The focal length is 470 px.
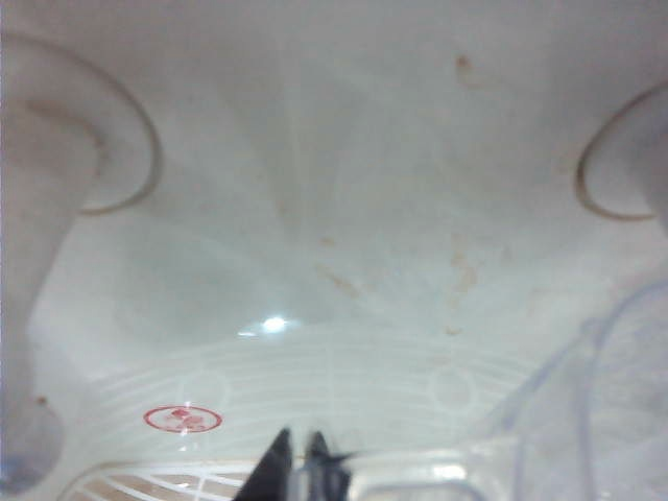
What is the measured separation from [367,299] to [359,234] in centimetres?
2.3

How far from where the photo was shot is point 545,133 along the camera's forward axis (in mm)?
77

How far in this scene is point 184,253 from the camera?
0.312ft

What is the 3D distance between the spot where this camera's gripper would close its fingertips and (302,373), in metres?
0.045

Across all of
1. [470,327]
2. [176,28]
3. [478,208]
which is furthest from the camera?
[470,327]

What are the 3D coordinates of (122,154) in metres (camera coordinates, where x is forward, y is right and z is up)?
(0.076, -0.035, 0.016)

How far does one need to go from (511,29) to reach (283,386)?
0.117m

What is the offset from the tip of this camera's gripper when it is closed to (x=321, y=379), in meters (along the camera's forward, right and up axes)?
(0.049, 0.003, -0.001)

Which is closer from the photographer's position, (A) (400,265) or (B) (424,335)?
(A) (400,265)

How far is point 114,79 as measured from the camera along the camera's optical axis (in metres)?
0.067

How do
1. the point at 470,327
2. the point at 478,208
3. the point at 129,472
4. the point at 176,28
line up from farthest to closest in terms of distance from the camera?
the point at 129,472, the point at 470,327, the point at 478,208, the point at 176,28

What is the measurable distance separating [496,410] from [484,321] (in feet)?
0.217

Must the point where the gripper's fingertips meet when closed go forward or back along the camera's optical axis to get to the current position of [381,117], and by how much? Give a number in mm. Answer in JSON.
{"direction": "back", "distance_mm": 21}

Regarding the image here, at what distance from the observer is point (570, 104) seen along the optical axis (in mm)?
73

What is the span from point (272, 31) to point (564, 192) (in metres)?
0.059

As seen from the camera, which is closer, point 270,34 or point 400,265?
point 270,34

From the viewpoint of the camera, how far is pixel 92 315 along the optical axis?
0.109m

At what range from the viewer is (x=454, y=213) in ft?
0.298

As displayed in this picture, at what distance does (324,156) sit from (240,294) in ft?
0.143

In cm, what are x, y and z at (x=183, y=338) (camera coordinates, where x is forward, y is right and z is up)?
(12.0, -4.0, -2.2)

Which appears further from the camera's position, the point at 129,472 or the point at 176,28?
the point at 129,472

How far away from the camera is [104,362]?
127mm

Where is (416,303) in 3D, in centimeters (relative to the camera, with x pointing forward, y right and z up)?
(11.5, 1.8, -1.2)

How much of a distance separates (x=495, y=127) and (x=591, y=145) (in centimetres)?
1.8

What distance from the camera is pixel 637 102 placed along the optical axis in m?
0.073

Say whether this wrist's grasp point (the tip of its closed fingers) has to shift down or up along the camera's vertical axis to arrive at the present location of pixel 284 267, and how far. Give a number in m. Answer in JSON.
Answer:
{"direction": "up", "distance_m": 0.035}

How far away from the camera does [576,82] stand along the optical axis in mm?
71
